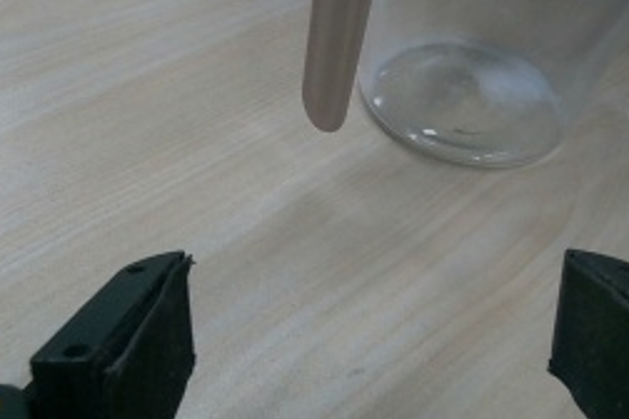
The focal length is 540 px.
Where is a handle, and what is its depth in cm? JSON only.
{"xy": [345, 1], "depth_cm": 12.3}
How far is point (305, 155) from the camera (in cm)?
17.5
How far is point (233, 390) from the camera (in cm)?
12.5
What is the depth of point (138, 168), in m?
0.165
